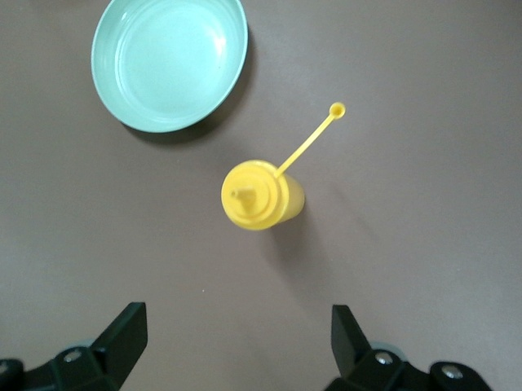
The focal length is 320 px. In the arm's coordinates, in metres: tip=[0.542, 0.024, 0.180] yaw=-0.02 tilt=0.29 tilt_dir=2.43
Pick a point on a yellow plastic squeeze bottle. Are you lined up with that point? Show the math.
Yellow plastic squeeze bottle: pixel (262, 197)
Where the gripper would land: (289, 262)
Error right in the image ≈ 0.004 m
Error up in the image ≈ 0.061 m
Image right, in the arm's axes = (cos(yaw), sin(yaw)) = (cos(-0.02), sin(-0.02)) = (1.000, -0.020)
Image up, in the arm's axes = (-sin(yaw), cos(yaw)) = (0.020, 1.000)
Move = error right × image right + error up × image up = 0.004 × (1.000, -0.020) + 0.061 × (0.020, 1.000) = (0.005, 0.061) m
Goal = tip + move = (0.542, 0.024) + (0.005, 0.061) = (0.547, 0.085) m
Distance to move = √(0.005² + 0.061²) = 0.061 m
Lined up (within 0.02 m)? 0.061 ≥ 0.02, so no
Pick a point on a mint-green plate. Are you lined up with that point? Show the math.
Mint-green plate: pixel (167, 57)
Where the gripper would land: (289, 262)
Error right in the image ≈ -0.146 m
Error up in the image ≈ 0.247 m
Image right, in the arm's axes = (cos(yaw), sin(yaw)) = (cos(-0.02), sin(-0.02)) = (1.000, -0.020)
Image up, in the arm's axes = (-sin(yaw), cos(yaw)) = (0.020, 1.000)
Move = error right × image right + error up × image up = -0.146 × (1.000, -0.020) + 0.247 × (0.020, 1.000) = (-0.141, 0.250) m
Goal = tip + move = (0.542, 0.024) + (-0.141, 0.250) = (0.401, 0.274) m
Distance to move = √((-0.141)² + 0.250²) = 0.287 m
Lined up (within 0.02 m)? 0.287 ≥ 0.02, so no
